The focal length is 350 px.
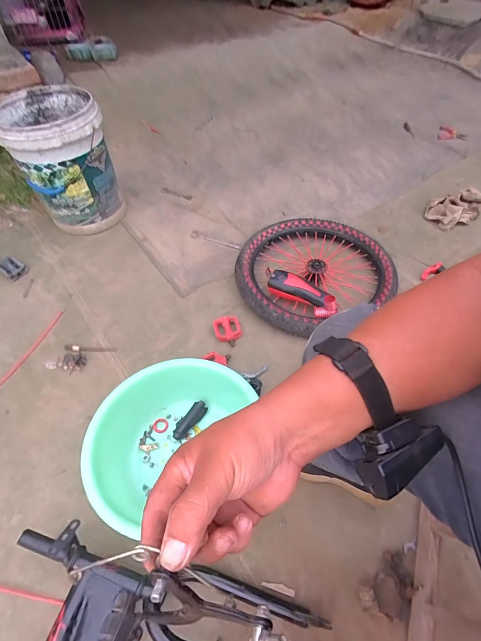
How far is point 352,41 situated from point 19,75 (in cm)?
185.1

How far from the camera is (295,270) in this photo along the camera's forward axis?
1066 millimetres

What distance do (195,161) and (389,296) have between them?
111.5cm

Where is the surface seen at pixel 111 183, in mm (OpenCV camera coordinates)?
(-441, -468, 1251)

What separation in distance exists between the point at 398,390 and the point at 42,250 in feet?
4.282

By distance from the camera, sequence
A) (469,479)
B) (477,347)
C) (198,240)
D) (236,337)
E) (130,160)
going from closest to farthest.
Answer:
(477,347), (469,479), (236,337), (198,240), (130,160)

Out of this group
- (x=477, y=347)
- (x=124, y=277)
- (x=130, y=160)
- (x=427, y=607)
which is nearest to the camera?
(x=477, y=347)

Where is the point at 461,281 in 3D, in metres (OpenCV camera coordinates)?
(0.170, -0.030, 0.257)

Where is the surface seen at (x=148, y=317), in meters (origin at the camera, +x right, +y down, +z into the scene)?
(-0.268, -0.005, 1.043)

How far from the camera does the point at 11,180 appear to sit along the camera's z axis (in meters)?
1.496

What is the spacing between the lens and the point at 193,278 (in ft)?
3.736

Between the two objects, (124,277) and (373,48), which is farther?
(373,48)

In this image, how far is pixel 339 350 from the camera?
0.270 meters

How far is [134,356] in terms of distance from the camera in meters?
0.954

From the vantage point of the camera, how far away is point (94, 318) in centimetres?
103.7

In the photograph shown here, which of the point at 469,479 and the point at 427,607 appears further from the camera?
the point at 427,607

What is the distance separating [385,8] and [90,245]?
6.464 ft

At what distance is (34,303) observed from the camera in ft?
3.579

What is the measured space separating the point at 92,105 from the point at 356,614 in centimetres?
142.5

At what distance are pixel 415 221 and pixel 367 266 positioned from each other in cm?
37.8

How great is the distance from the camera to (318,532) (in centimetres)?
64.2

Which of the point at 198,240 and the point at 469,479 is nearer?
the point at 469,479

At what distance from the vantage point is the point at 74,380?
0.911 meters
